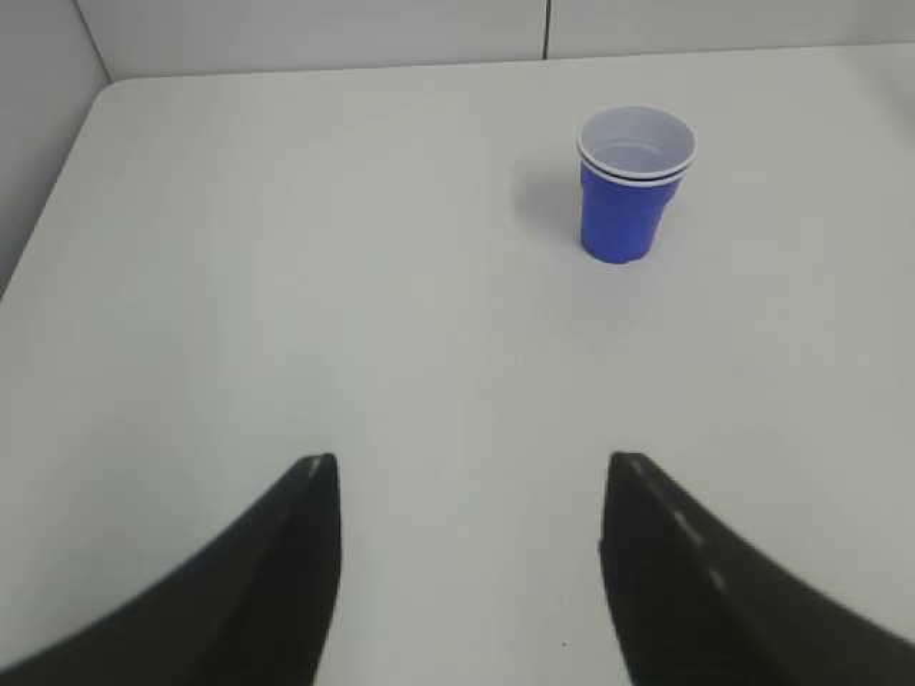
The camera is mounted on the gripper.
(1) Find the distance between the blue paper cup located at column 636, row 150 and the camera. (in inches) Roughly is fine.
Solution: The blue paper cup located at column 636, row 150 sits 19 inches from the camera.
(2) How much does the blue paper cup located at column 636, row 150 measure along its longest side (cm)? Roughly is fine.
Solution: Lengthwise, the blue paper cup located at column 636, row 150 comes in at around 10 centimeters.
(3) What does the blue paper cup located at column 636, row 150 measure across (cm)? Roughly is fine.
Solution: To grasp the blue paper cup located at column 636, row 150, the gripper must open about 6 centimeters.
